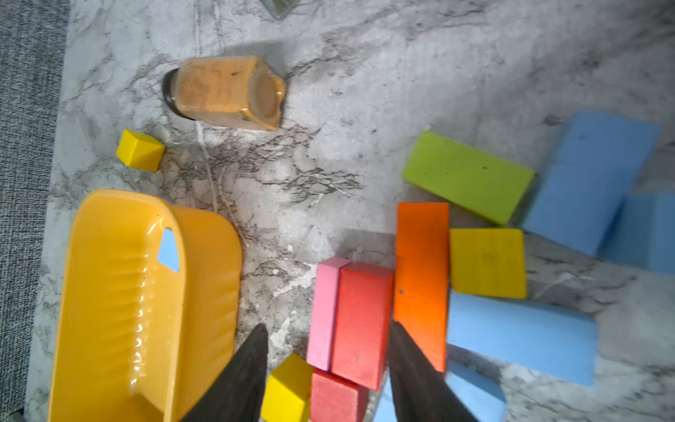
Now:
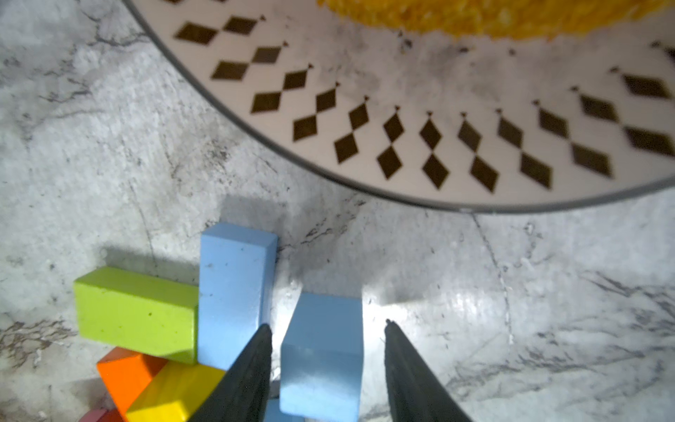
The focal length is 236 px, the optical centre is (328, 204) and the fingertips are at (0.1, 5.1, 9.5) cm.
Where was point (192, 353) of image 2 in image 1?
[510, 212]
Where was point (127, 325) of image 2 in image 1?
[454, 174]
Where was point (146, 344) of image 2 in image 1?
[462, 194]
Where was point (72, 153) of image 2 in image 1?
[442, 51]
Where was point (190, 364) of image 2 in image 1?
[502, 222]
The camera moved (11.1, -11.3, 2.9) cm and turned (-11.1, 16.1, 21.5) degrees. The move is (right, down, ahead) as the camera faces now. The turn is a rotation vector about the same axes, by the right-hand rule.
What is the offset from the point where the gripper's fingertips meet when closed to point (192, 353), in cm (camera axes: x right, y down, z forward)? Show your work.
In image 1: (510, 212)
Lens distortion: small
With the camera's turn undone = (510, 212) rotated by (11.1, -16.1, -21.5) degrees = (410, 120)
Disparity in y = 120 - 353 = -233 px
Pixels from centre = 120 - 204 = -84 px
Depth = (focal length * move down - pixels from centre * move ahead) / disparity = (236 * (-11.3) - (-84) * 2.9) / (-233) = (-2666.8 - (-243.6)) / (-233) = -2423.2 / (-233) = 10.4 cm
Right of the camera ≈ -6.0 cm
Down from the camera ≈ 6.1 cm
Offset = (right, down, depth) - fingertips = (-6.0, 6.1, 10.4) - (0.1, 5.1, 9.5) = (-6.1, 1.0, 0.9) cm
If I closed now, would that point be between the fingertips? no
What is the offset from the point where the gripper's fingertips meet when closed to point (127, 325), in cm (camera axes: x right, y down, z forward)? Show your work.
In image 1: (454, 174)
Lens distortion: small
With the camera's turn undone = (454, 174) rotated by (11.1, -16.1, -21.5) degrees = (357, 100)
Disparity in x = 357 - 127 = 230 px
Pixels from centre = 357 - 328 = 29 px
Depth = (focal length * move right - pixels from centre * move ahead) / disparity = (236 * 11.1 - 29 * 2.9) / 230 = (2619.6 - 84.1) / 230 = 2535.5 / 230 = 11.0 cm
Right of the camera ≈ -9.4 cm
Down from the camera ≈ 5.3 cm
Offset = (right, down, depth) - fingertips = (-9.4, 5.3, 11.0) - (0.1, 5.1, 9.5) = (-9.5, 0.2, 1.5) cm
If I closed now, would that point be between the fingertips? no
